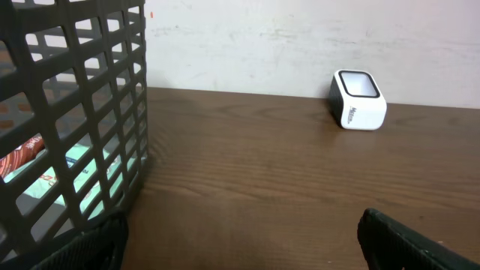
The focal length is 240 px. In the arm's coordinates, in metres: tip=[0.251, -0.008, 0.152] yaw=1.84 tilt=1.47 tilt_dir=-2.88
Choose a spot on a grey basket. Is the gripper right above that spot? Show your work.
Grey basket: pixel (73, 64)
Going straight down, the gripper lands: below the image
Gap right in the image ≈ -0.099 m
Gap up in the image ≈ 0.075 m
Image right, in the arm's axes = (cos(yaw), sin(yaw)) = (cos(1.84), sin(1.84)) = (-0.266, 0.964)
Image up, in the arm's axes = (-sin(yaw), cos(yaw)) = (-0.964, -0.266)
Move = gap right × image right + gap up × image up = -0.099 × (-0.266, 0.964) + 0.075 × (-0.964, -0.266) = (-0.046, -0.115) m
Target = tip + move = (0.251, -0.008) + (-0.046, -0.115) = (0.205, -0.123) m
Distance to move = √((-0.046)² + (-0.115)²) = 0.124 m
Lined up (within 0.02 m)? 0.124 ≥ 0.02, so no
